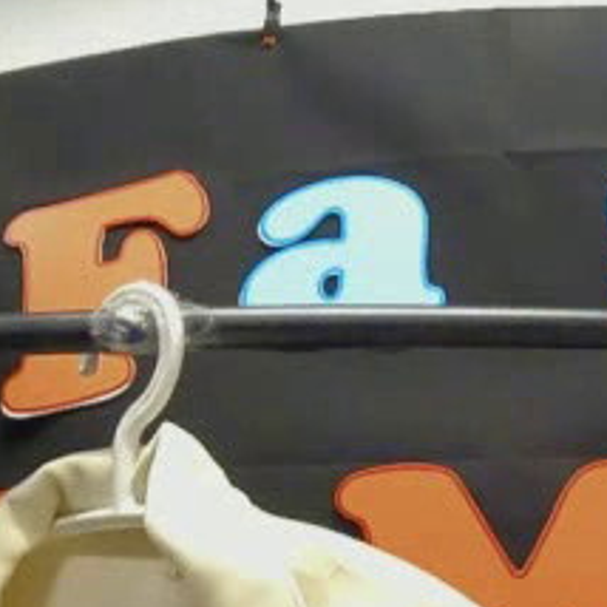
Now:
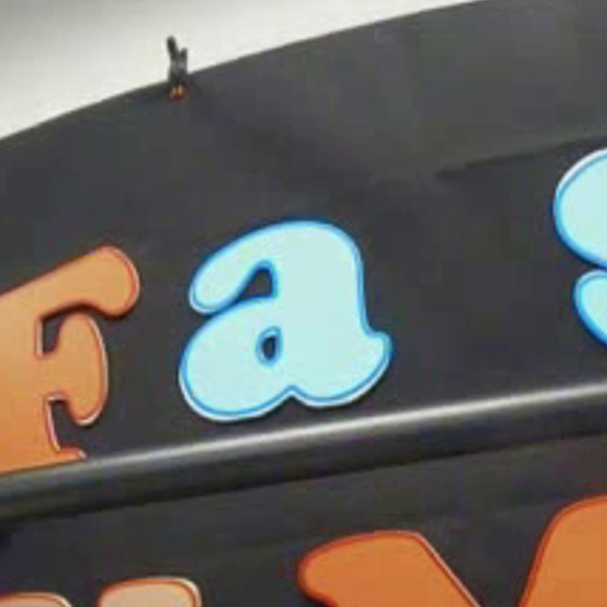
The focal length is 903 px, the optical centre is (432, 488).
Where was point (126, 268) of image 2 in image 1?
[197, 193]
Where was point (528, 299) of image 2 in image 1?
[576, 278]
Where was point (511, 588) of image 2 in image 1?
[529, 530]
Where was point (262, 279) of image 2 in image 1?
[331, 223]
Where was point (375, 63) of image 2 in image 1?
[462, 46]
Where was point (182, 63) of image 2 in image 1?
[277, 15]
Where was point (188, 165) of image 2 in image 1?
[270, 110]
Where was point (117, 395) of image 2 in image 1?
hidden
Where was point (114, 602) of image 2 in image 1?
hidden
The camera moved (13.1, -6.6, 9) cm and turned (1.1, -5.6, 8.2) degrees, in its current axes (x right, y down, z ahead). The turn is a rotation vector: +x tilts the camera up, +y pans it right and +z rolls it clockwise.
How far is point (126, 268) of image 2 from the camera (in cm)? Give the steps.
Same point in image 1: (197, 193)
Lens distortion: too large to triangulate
Depth ≈ 107.1 cm
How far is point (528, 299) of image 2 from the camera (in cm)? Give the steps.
Same point in image 1: (576, 278)
Lens distortion: too large to triangulate
Depth ≈ 96.3 cm
